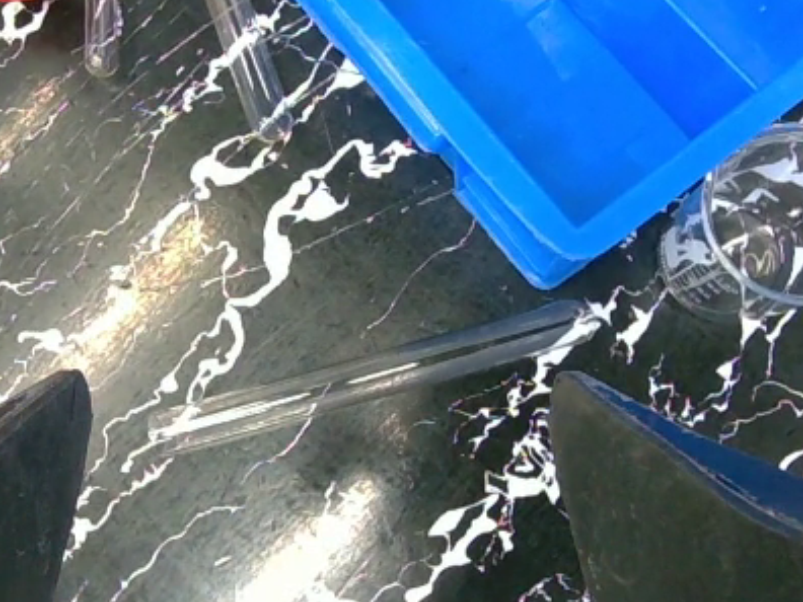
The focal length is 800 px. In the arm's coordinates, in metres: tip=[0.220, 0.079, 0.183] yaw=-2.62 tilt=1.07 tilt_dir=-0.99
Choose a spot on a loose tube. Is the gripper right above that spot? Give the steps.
Loose tube: at (370, 378)
Going straight down, the gripper lands at: (373, 418)
Offset right in the image ≈ -0.001 m
Offset up in the image ≈ 0.016 m
Image right, in the arm's axes = (cos(yaw), sin(yaw)) = (cos(-2.62), sin(-2.62)) = (-0.867, -0.498)
Image up, in the arm's axes = (-sin(yaw), cos(yaw)) = (0.498, -0.867)
Move = offset right × image right + offset up × image up = -0.001 × (-0.867, -0.498) + 0.016 × (0.498, -0.867) = (0.009, -0.013) m
New position = tip + move = (0.220, 0.079) + (0.009, -0.013) = (0.229, 0.066) m
Distance to move = √(0.009² + (-0.013)²) = 0.016 m
Lined up (within 0.02 m)? 0.016 < 0.02, so yes
